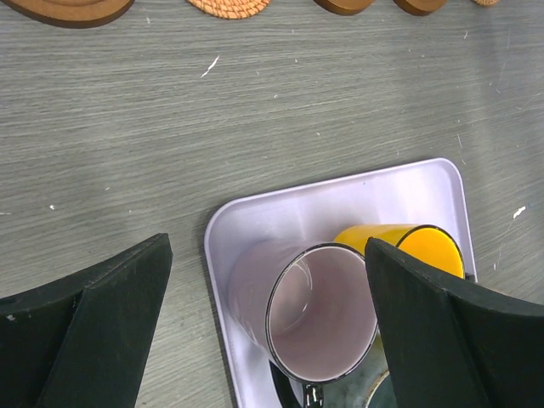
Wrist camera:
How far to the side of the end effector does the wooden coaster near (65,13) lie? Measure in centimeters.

From here, 13.6 cm left.

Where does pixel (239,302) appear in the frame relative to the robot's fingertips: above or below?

Pixel (239,302) appears below the robot's fingertips in the frame.

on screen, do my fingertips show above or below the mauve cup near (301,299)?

In the image, the fingertips are above the mauve cup near (301,299).

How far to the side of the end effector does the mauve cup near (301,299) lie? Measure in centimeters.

From here, 2.7 cm right.

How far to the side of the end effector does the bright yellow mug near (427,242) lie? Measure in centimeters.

From here, 12.7 cm right.

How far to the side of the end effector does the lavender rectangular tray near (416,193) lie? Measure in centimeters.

From here, 16.2 cm right.

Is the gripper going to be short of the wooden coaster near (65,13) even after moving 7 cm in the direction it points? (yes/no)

Yes.

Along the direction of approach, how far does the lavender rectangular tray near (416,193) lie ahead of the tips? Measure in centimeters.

16.2 cm or so.

